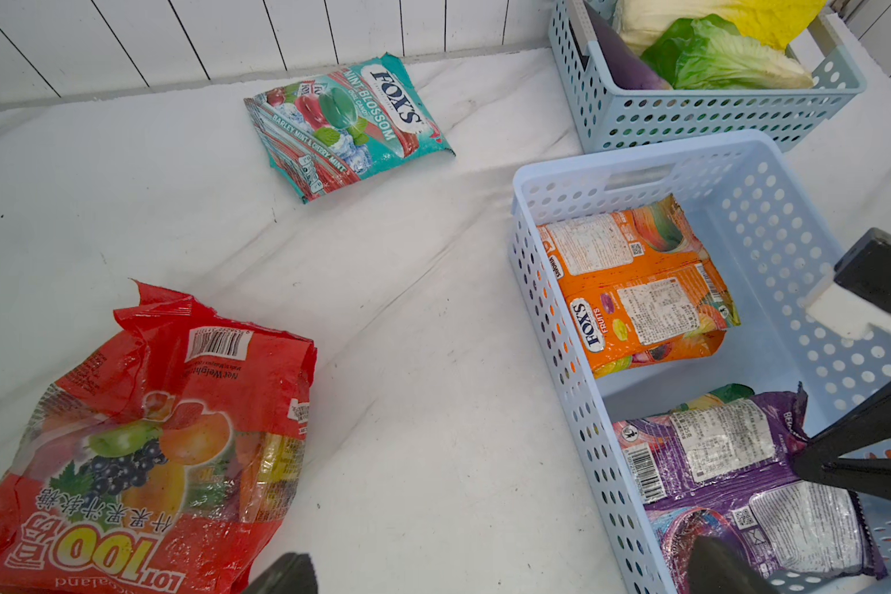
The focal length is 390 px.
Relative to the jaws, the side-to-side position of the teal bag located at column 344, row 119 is 12 cm to the left.
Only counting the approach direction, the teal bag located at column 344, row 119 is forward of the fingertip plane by 35 cm.
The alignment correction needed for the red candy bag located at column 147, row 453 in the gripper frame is 18 cm to the left and 6 cm down.
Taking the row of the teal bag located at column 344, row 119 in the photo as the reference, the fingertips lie below it.
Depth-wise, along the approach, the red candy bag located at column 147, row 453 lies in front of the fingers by 10 cm.
